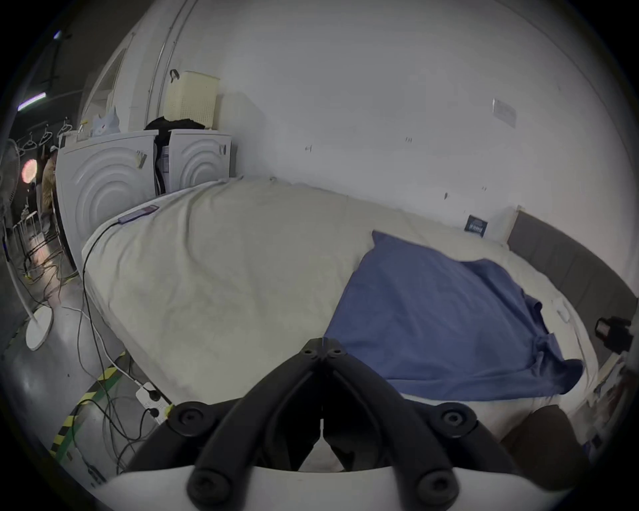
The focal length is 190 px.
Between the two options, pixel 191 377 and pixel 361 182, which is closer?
pixel 191 377

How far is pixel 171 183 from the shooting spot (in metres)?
0.824

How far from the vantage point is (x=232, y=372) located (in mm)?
186

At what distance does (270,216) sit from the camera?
0.580m

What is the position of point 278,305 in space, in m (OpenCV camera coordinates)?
(-0.065, 0.077, 0.286)

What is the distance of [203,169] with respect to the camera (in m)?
1.025

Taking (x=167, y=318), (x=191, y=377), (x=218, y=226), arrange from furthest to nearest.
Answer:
(x=218, y=226)
(x=167, y=318)
(x=191, y=377)

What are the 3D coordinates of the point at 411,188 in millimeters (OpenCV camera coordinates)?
(600, -448, 1107)

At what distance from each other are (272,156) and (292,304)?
132.8 cm

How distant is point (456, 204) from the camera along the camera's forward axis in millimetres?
1049

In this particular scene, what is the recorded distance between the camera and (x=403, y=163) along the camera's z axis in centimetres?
105.3

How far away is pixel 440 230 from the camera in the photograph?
0.825 meters

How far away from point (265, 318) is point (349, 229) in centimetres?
40.9

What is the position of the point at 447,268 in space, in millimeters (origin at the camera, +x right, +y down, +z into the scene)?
(347, 33, 444)

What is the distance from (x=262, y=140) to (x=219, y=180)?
549 millimetres

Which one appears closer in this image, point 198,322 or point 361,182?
point 198,322

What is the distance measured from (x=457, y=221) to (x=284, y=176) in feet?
4.272

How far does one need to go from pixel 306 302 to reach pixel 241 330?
0.110 metres

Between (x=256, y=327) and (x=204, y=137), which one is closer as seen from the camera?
(x=256, y=327)

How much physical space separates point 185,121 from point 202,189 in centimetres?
59.9

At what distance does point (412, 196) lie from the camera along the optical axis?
112.9cm

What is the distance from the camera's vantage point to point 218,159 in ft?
3.676

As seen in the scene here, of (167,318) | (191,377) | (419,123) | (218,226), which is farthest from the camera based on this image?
(419,123)
